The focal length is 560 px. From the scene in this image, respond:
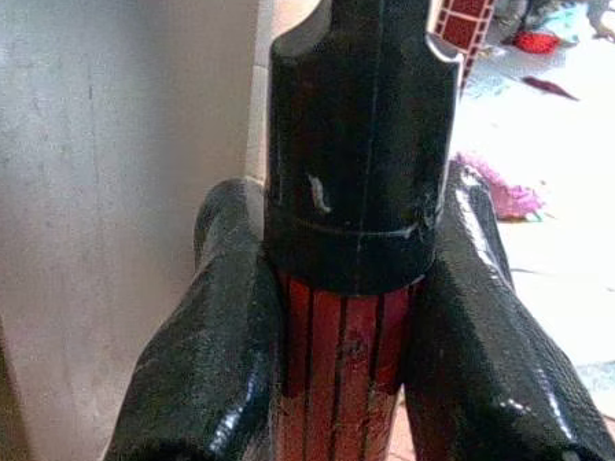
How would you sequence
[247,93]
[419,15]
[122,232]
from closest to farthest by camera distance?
[419,15], [122,232], [247,93]

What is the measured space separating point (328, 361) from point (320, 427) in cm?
1.7

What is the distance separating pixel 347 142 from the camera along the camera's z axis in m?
0.062

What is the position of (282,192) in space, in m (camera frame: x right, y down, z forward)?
(-0.003, -0.005, 0.069)

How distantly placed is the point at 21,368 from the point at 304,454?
1.868ft

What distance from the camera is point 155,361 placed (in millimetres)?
63

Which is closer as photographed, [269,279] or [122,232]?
[269,279]

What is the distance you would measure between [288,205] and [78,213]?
57.4 cm

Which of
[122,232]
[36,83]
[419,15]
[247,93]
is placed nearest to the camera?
[419,15]

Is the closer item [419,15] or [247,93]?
[419,15]

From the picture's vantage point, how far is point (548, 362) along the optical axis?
0.061m

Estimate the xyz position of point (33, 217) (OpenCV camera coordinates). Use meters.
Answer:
(-0.260, -0.013, 0.525)

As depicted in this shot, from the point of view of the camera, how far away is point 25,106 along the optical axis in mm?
470

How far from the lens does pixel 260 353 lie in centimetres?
6.3

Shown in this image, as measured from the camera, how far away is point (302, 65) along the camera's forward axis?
0.061 metres

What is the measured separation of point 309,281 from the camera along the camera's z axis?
0.072 meters

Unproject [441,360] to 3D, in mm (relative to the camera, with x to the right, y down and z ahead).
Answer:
(16, 15, 67)

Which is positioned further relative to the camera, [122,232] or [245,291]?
[122,232]

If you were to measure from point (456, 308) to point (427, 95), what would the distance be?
2.5cm

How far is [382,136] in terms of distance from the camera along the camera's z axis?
0.203 feet

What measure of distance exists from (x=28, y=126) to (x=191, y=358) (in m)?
0.491

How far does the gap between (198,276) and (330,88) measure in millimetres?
31

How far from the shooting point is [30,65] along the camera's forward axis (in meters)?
0.461
